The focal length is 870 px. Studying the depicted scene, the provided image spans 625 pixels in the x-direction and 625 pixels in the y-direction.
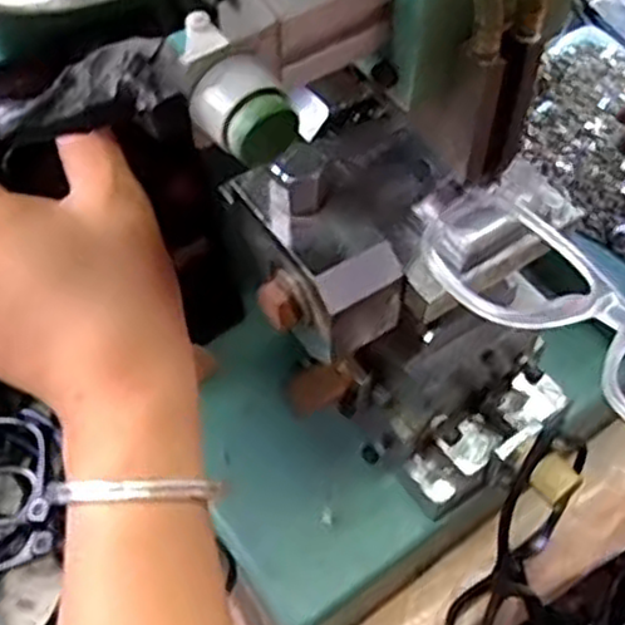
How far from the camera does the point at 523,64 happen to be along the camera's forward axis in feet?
0.840

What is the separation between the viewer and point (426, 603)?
1.336 feet

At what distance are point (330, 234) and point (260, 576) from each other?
0.564 feet

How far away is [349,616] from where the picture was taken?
41.3 centimetres

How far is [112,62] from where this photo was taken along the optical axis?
0.732 ft

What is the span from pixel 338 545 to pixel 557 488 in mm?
99

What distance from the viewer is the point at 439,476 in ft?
1.244

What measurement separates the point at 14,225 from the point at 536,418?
0.235 metres

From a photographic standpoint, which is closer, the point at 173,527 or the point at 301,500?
the point at 173,527

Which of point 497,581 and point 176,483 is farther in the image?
point 497,581

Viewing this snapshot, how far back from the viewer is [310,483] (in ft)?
1.306

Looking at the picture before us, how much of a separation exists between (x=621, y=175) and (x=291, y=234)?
248mm

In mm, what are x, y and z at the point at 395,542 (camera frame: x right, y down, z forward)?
(37, 100, 387)

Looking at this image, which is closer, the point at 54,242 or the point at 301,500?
the point at 54,242

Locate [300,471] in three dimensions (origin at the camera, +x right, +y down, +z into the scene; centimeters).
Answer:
(-0.5, 7.1, 40.1)

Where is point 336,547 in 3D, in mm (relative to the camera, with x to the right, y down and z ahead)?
(11, 102, 387)

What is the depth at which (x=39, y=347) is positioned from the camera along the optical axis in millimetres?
289

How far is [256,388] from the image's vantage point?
1.403ft

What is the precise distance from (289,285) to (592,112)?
0.923 ft

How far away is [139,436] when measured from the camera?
11.06 inches

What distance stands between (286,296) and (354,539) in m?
0.143
